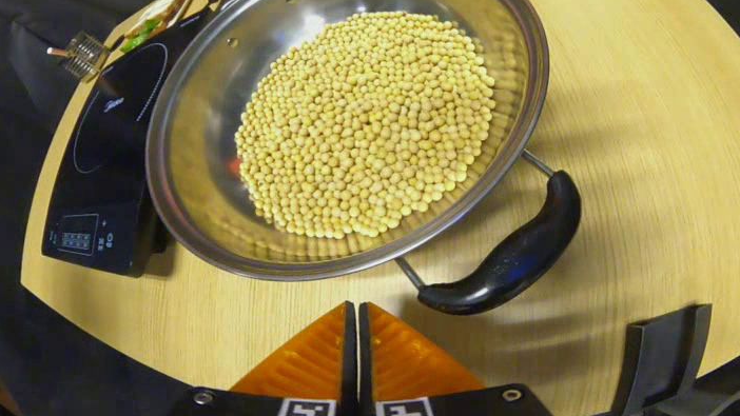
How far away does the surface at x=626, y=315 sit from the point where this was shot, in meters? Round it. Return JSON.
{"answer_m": 0.15}

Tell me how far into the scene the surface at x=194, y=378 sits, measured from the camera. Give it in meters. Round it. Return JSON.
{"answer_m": 0.22}

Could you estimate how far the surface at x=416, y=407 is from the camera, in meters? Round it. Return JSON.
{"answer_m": 0.07}

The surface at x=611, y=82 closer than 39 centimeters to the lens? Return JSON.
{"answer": true}

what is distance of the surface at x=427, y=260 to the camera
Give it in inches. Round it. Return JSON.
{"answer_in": 8}

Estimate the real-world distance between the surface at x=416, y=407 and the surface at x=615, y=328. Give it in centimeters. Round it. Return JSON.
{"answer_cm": 16}

